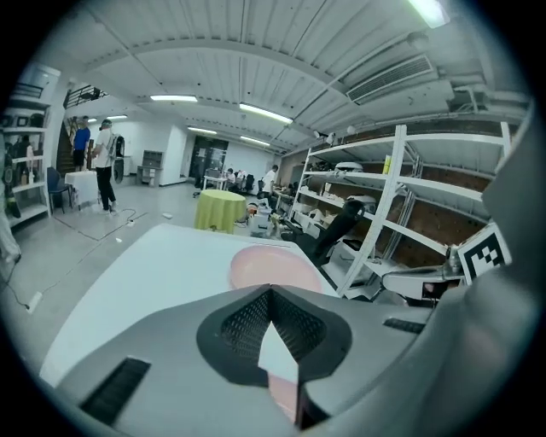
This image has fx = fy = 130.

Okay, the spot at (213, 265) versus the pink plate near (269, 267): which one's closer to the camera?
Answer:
The spot at (213, 265).
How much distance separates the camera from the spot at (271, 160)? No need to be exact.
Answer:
About 19 feet.
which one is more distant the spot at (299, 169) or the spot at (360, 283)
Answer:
The spot at (299, 169).
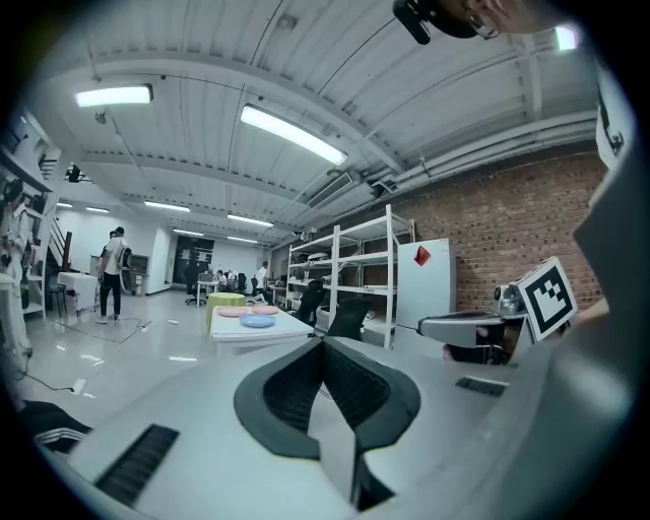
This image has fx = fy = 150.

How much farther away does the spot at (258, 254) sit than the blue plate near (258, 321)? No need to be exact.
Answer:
About 18 feet.
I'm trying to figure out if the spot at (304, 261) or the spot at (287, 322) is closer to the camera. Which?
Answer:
The spot at (287, 322).
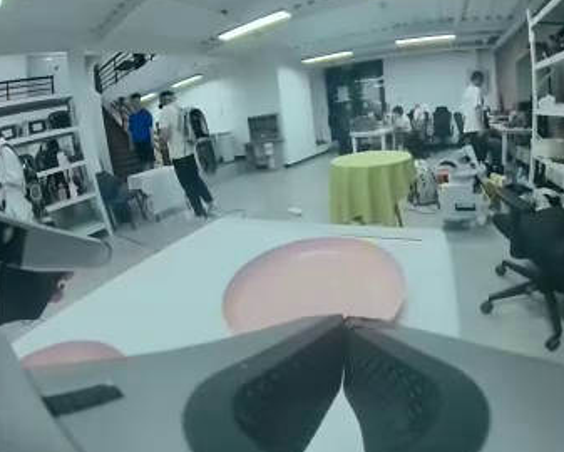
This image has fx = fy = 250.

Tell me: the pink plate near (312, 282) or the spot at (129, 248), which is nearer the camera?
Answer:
The pink plate near (312, 282).
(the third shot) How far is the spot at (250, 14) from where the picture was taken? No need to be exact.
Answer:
About 11 feet.
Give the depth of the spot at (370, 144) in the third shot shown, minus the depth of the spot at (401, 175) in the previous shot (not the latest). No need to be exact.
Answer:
9 feet.
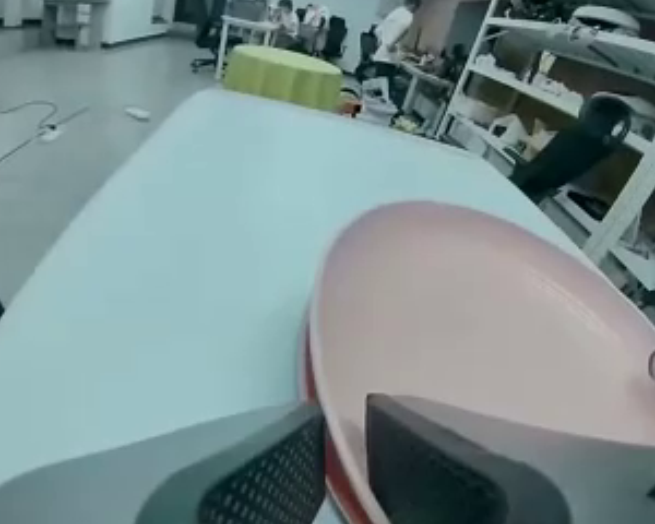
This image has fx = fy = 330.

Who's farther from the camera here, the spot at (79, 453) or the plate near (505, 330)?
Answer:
The plate near (505, 330).
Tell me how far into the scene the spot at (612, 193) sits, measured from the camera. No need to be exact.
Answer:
About 5 feet.
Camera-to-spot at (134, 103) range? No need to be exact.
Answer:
About 8 feet.
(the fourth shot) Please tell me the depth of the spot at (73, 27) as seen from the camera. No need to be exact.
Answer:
About 11 feet.
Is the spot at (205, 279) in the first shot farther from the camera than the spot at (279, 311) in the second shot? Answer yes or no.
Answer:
No.
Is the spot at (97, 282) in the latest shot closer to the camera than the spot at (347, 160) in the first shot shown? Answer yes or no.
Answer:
Yes.
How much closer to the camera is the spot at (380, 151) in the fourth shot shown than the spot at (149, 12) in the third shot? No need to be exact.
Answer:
7 feet.
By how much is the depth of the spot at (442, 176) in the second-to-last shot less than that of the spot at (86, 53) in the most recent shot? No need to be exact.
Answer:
5 feet.
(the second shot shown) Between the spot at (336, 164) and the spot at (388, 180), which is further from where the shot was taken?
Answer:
The spot at (388, 180).
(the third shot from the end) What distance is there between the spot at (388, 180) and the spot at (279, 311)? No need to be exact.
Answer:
About 7 feet.
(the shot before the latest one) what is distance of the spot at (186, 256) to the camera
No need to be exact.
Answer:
About 2 feet.
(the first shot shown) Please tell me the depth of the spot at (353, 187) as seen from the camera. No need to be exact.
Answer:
About 7 feet.
